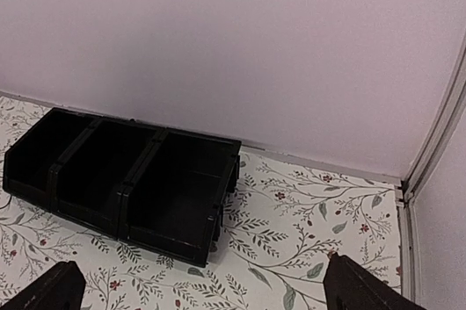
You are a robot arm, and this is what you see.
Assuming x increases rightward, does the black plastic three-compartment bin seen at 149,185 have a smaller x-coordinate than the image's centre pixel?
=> yes
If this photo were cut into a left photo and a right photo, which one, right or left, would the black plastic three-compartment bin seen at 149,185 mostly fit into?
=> left
